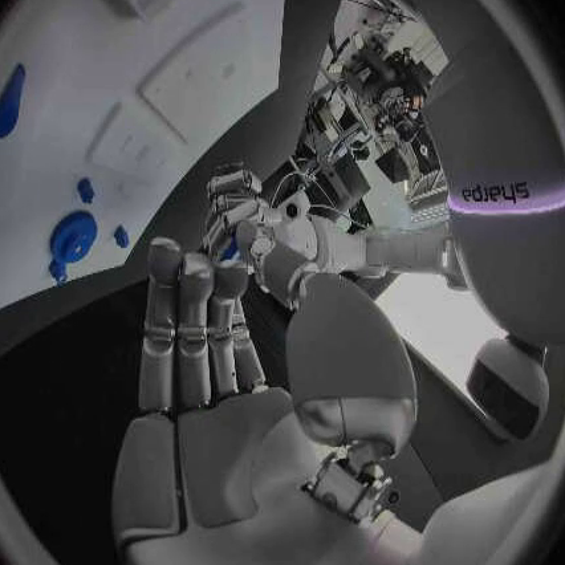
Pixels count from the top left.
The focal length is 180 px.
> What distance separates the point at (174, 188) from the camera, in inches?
Its depth is about 10.0in.
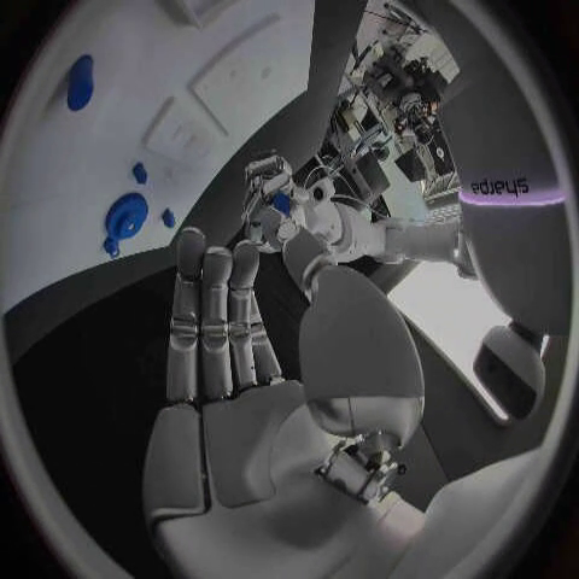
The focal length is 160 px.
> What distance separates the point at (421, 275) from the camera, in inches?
Its depth is about 74.9in.
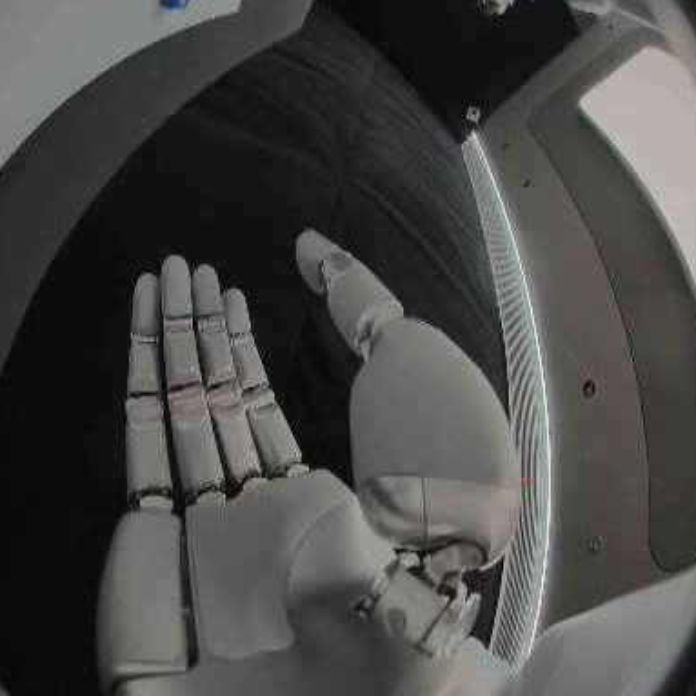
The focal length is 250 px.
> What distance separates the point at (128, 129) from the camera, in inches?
Its depth is about 5.7in.
